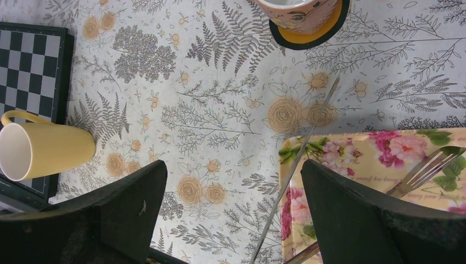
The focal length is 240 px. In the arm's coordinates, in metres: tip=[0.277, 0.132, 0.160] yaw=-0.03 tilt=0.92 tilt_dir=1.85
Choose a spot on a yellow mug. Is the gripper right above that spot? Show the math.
Yellow mug: pixel (45, 148)
Spot straight below the gripper: (280, 148)
Gap right in the image ≈ -0.312 m
Gap up in the image ≈ -0.002 m
Image right, in the arm's axes = (cos(yaw), sin(yaw)) = (cos(-0.03), sin(-0.03)) = (1.000, -0.030)
Image up, in the arm's axes = (-sin(yaw), cos(yaw)) = (0.030, 1.000)
Move = gap right * image right + gap up * image up = -0.312 * (1.000, -0.030) + (-0.002) * (0.030, 1.000) = (-0.312, 0.007) m
New position = tip + move = (0.277, 0.132) + (-0.312, 0.007) = (-0.035, 0.139) m
Length of the move = sqrt((-0.312)^2 + 0.007^2) = 0.312 m
Lined up (within 0.02 m)? 0.312 >= 0.02, so no
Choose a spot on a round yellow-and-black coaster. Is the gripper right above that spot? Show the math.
Round yellow-and-black coaster: pixel (295, 41)
Spot straight below the gripper: (280, 148)
Gap right in the image ≈ 0.016 m
Gap up in the image ≈ 0.128 m
Image right, in the arm's axes = (cos(yaw), sin(yaw)) = (cos(-0.03), sin(-0.03)) = (1.000, -0.030)
Image up, in the arm's axes = (-sin(yaw), cos(yaw)) = (0.030, 1.000)
Move = gap right * image right + gap up * image up = 0.016 * (1.000, -0.030) + 0.128 * (0.030, 1.000) = (0.020, 0.128) m
New position = tip + move = (0.277, 0.132) + (0.020, 0.128) = (0.297, 0.260) m
Length of the move = sqrt(0.020^2 + 0.128^2) = 0.130 m
Lined up (within 0.02 m)? 0.130 >= 0.02, so no
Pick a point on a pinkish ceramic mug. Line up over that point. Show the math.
Pinkish ceramic mug: pixel (300, 16)
Spot straight below the gripper: (280, 148)
Gap right in the image ≈ 0.033 m
Gap up in the image ≈ 0.117 m
Image right, in the arm's axes = (cos(yaw), sin(yaw)) = (cos(-0.03), sin(-0.03)) = (1.000, -0.030)
Image up, in the arm's axes = (-sin(yaw), cos(yaw)) = (0.030, 1.000)
Move = gap right * image right + gap up * image up = 0.033 * (1.000, -0.030) + 0.117 * (0.030, 1.000) = (0.037, 0.116) m
New position = tip + move = (0.277, 0.132) + (0.037, 0.116) = (0.314, 0.248) m
Length of the move = sqrt(0.037^2 + 0.116^2) = 0.122 m
Lined up to begin with (within 0.02 m)? 0.122 >= 0.02, so no
